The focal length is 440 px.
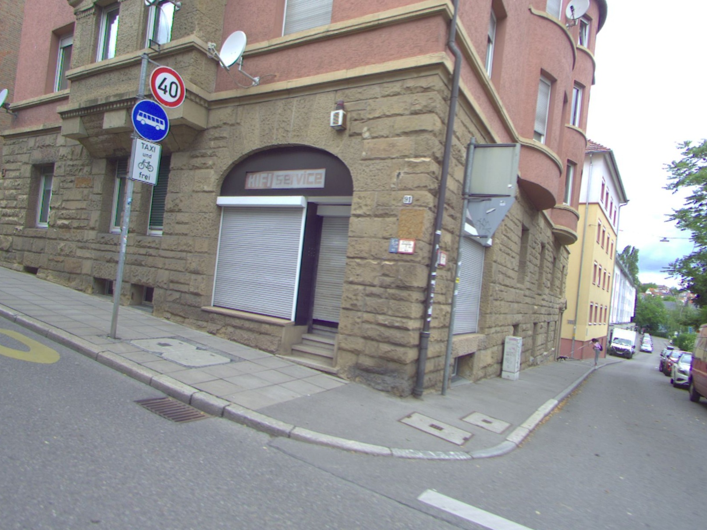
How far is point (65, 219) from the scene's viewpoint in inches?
443

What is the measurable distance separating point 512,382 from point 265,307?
658 cm

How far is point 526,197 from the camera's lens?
42.0ft

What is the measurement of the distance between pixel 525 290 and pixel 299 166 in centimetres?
903

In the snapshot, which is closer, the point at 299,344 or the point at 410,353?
the point at 410,353

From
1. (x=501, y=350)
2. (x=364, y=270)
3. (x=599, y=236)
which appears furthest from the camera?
(x=599, y=236)

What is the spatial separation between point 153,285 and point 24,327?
2.58 m

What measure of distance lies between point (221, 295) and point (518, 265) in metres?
8.22

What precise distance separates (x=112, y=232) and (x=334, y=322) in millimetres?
6488

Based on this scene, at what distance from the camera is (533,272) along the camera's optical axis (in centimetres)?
1480

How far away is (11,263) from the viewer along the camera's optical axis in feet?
41.1

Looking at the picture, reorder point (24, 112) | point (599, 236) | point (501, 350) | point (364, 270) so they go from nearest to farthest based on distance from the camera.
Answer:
point (364, 270)
point (501, 350)
point (24, 112)
point (599, 236)

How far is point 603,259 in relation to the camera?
35521 millimetres

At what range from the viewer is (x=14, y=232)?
12.6 meters

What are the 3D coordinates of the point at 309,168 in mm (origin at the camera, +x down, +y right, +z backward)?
(-1600, -746, -7526)

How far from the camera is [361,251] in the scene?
6.71m

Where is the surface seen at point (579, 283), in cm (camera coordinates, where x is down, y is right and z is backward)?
(126, 1575, -3052)

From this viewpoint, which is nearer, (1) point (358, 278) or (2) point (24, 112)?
(1) point (358, 278)

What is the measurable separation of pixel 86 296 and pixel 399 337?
25.7 ft

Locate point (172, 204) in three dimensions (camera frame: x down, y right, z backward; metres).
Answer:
(-1.20, -3.75, -9.04)

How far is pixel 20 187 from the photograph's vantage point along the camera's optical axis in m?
12.6

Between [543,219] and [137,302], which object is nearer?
[137,302]

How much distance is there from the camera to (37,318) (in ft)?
23.5
